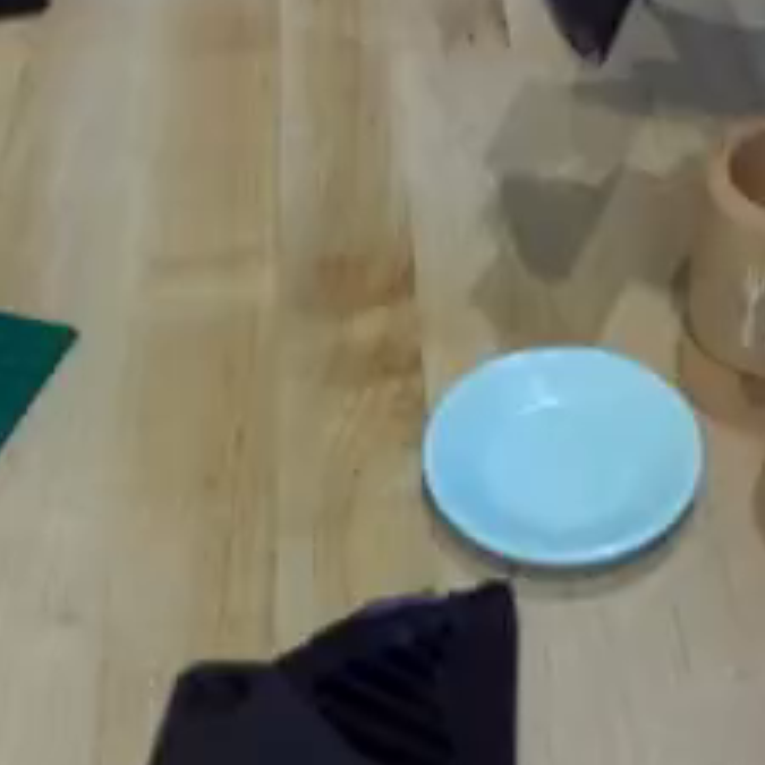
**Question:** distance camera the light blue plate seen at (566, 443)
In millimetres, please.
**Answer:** About 363mm

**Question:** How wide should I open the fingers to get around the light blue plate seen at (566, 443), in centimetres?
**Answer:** About 7.9cm

